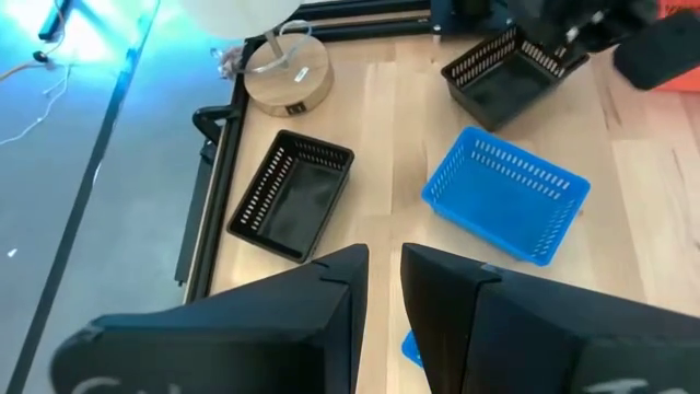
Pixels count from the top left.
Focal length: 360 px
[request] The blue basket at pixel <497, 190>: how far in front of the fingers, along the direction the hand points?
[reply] About 33.9cm
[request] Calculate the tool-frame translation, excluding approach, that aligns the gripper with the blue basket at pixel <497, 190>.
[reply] 17.5cm right / 8.9cm down
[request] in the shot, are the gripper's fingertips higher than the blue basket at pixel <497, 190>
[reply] No
